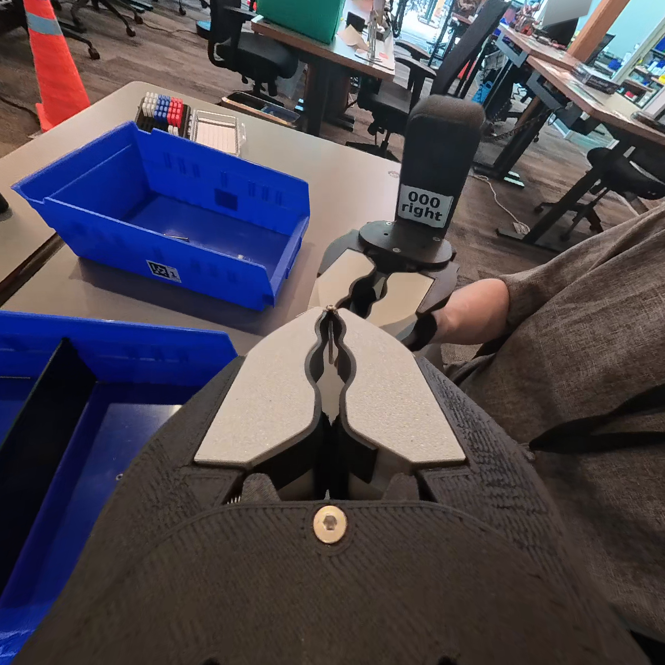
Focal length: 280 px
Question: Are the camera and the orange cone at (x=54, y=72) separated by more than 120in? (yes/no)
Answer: no

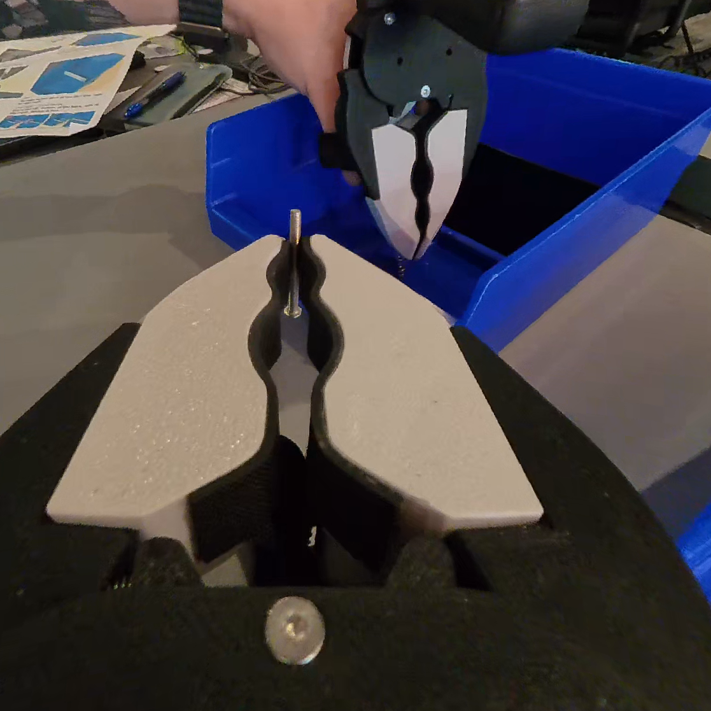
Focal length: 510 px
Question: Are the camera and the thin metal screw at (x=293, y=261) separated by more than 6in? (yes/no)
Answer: no

